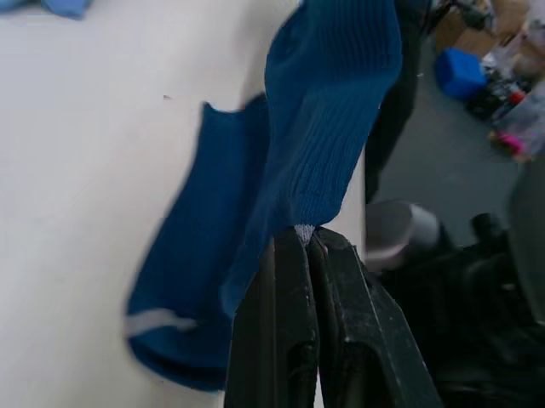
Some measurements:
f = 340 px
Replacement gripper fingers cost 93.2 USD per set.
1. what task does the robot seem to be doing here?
Picking up or handling fabric
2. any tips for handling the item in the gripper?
Keep a firm pinch on it and move slowly, since it's soft and can slip or fold.
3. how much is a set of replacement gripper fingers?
A set of replacement gripper fingers costs 93.2 USD.
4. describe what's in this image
A black gripper holds up ribbed blue fabric over a white surface, with more blue fabric lying beneath it and blurry clutter on the floor at the right.
5. How far is the point @ x=335, y=103 from where the picture was taken? Report lengths in m. Number only.
0.120
